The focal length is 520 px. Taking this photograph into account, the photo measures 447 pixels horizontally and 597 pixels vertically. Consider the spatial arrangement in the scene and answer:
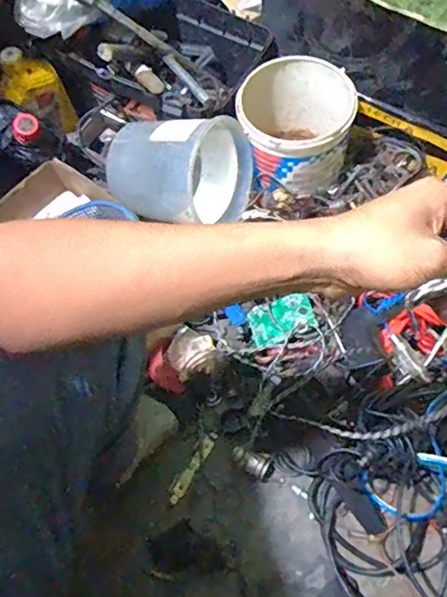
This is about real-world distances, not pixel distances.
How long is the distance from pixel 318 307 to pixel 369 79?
36.4 cm

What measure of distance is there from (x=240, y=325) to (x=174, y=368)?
12.6 centimetres

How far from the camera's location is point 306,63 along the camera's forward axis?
2.778 ft

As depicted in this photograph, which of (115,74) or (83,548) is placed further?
(115,74)

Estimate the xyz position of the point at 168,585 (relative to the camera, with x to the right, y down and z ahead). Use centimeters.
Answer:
(-7.8, 40.4, 73.9)

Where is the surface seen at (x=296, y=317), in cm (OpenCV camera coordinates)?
(11.2, 2.8, 79.1)

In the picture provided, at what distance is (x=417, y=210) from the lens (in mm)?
325

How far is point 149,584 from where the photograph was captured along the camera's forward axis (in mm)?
734

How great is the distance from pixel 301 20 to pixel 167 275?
637mm

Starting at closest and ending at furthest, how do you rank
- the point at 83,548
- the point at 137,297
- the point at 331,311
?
the point at 137,297 → the point at 83,548 → the point at 331,311

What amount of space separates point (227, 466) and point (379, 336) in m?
0.30

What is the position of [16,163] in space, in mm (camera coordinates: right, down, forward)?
(-334, -218, 825)

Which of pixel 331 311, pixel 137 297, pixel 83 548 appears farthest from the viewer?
pixel 331 311

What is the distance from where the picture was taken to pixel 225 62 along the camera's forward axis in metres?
0.91

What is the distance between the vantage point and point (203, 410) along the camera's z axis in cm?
81.2

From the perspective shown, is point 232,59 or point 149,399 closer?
point 149,399

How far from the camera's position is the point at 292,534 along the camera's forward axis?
2.500ft

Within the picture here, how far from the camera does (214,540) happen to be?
765 mm

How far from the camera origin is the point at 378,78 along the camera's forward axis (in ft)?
2.60

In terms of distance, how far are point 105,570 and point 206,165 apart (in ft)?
2.09

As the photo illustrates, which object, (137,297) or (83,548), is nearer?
(137,297)

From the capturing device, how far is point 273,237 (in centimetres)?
32.8

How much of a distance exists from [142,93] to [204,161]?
5.74 inches
